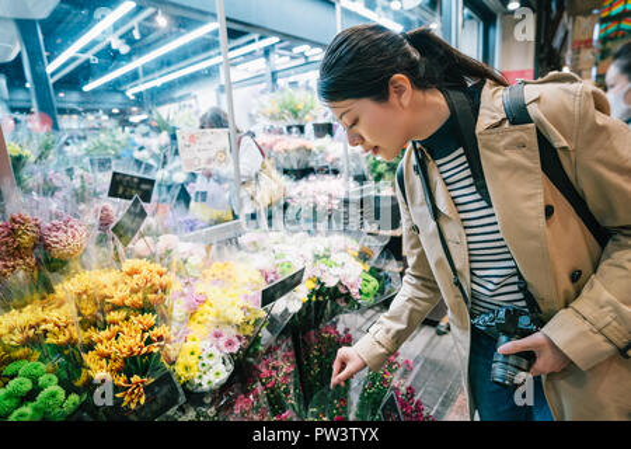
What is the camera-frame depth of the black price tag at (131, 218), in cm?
104.3
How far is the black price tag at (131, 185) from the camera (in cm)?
113.4
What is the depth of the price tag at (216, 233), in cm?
180.9
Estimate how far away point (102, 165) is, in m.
1.557
